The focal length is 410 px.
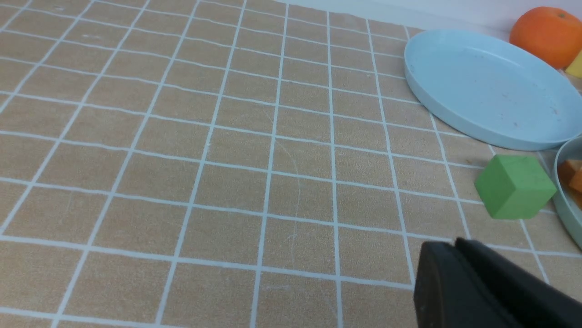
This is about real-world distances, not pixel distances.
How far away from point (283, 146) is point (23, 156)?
6.77 inches

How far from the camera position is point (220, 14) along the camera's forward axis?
0.432 metres

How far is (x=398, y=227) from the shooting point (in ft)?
0.919

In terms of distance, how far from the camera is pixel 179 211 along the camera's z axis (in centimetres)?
25.6

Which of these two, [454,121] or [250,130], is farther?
[454,121]

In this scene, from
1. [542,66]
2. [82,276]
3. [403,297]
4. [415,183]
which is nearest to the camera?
[82,276]

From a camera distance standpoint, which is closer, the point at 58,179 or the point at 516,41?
the point at 58,179

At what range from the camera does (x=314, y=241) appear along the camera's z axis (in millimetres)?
259

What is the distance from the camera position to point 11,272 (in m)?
0.212

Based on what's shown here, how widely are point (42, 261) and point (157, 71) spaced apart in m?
0.184

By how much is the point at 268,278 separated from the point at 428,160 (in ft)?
0.568

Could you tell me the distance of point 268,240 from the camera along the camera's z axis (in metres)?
0.254

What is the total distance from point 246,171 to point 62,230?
0.384 ft

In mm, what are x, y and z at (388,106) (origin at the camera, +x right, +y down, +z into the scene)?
(87, -57, 375)

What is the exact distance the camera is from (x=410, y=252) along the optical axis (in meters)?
0.268

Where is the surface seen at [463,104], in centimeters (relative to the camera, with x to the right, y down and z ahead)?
(16.4, -6.2, 39.8)

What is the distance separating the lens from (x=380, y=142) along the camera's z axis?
339 millimetres

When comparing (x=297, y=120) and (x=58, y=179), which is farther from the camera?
(x=297, y=120)

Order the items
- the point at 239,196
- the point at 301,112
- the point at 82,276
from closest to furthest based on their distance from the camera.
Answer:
the point at 82,276 → the point at 239,196 → the point at 301,112

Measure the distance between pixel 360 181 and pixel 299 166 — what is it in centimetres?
4.6

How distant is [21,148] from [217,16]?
0.778 feet

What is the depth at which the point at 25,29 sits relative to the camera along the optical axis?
0.353m

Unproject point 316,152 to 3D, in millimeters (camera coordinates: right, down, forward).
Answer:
(18, -13, 316)
